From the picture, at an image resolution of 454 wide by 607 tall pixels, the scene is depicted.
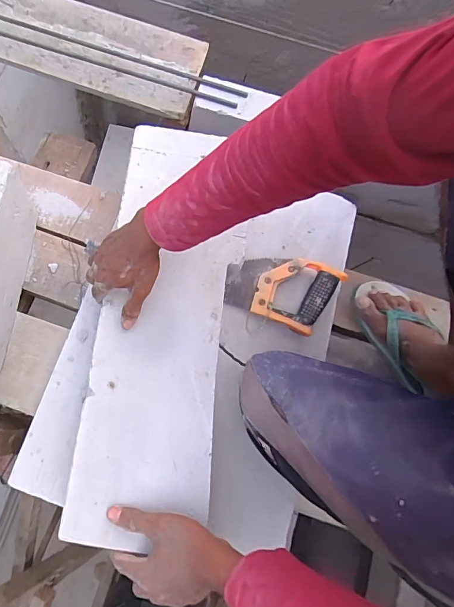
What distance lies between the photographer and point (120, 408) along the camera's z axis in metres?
0.52

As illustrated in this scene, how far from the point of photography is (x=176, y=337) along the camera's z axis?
555 mm

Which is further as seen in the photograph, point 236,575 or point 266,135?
point 236,575

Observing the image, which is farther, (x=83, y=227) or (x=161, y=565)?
(x=83, y=227)

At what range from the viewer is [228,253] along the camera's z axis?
595mm

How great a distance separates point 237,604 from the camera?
1.340 feet

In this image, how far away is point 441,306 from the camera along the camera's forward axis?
32.97 inches

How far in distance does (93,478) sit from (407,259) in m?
0.99

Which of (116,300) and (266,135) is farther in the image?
(116,300)

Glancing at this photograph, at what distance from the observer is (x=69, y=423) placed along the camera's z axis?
1.872 ft

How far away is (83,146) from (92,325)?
44.8cm

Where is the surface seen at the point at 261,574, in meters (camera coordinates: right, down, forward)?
(0.024, 0.256, 0.424)

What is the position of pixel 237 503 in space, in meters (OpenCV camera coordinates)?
(0.003, 0.302, 0.660)

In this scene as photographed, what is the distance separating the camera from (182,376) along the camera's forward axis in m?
0.55

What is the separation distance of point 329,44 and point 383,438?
157.0cm

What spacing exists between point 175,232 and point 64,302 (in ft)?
1.13

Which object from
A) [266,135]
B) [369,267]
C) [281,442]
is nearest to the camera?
[266,135]

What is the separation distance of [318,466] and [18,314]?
20.01 inches

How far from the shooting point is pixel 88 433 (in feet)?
1.65

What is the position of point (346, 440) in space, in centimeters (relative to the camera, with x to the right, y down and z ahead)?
(11.8, 14.2, 47.6)

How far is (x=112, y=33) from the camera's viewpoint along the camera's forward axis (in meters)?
0.74

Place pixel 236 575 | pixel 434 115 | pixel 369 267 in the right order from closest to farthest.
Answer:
1. pixel 434 115
2. pixel 236 575
3. pixel 369 267

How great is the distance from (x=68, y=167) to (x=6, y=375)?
44.4cm
